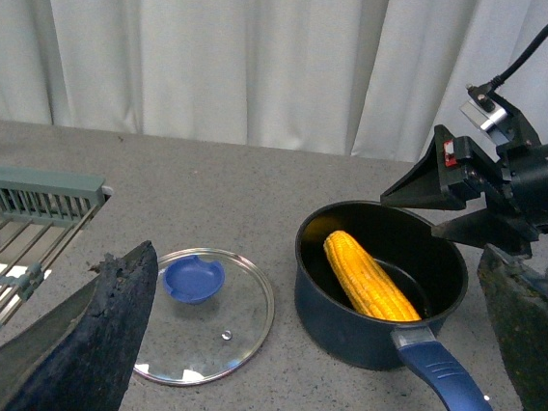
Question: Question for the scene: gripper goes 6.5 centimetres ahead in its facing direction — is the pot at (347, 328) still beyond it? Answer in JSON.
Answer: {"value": true}

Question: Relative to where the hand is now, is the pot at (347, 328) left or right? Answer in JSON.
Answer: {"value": "right"}

